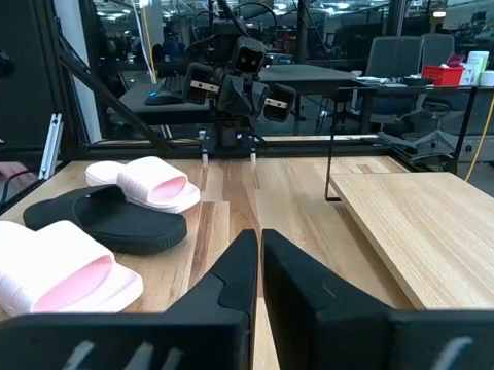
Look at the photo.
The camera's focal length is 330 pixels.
Operator: Distance from the jaw tips to the black slide at 137,230 along the approach axis? Use a full sentence.
Robot: Ignoring sideways offset, the black slide at 137,230 is ahead of the fingertips along the tool axis by 28.3 centimeters.
Operator: left or right of the gripper, the black slide at 137,230? Use a full sentence.
Robot: In the photo, the black slide at 137,230 is found to the left of the gripper.
